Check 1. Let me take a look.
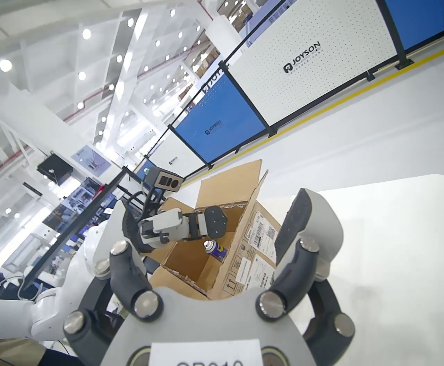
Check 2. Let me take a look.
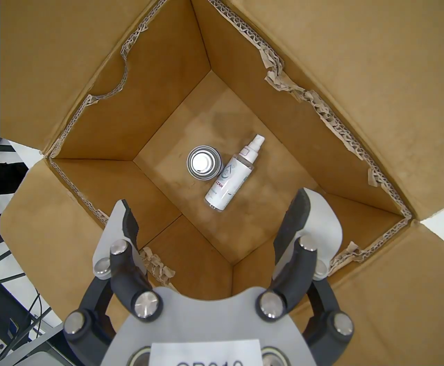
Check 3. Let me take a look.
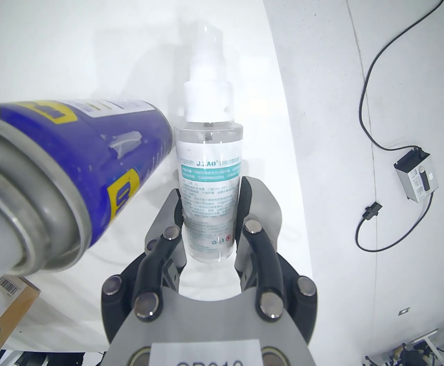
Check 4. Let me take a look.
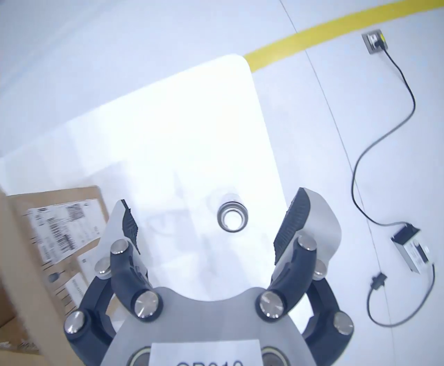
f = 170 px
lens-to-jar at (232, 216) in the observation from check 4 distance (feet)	0.7
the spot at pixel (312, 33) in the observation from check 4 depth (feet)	2.6
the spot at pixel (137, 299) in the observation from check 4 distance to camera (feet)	0.2
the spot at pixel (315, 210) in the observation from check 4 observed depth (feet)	0.3
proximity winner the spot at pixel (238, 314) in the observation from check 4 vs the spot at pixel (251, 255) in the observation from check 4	spot at pixel (238, 314) in the observation from check 4
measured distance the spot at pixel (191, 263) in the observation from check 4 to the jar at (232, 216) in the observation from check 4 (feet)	0.6
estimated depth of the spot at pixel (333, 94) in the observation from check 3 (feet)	2.0
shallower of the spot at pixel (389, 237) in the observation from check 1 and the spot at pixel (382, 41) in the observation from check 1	spot at pixel (389, 237) in the observation from check 1
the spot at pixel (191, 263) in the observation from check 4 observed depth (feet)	1.1
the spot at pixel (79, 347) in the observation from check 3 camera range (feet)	1.0
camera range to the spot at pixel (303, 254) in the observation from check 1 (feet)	0.2
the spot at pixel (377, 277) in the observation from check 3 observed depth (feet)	3.3
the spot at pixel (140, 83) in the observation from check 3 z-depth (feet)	0.3
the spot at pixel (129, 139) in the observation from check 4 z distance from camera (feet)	1.1
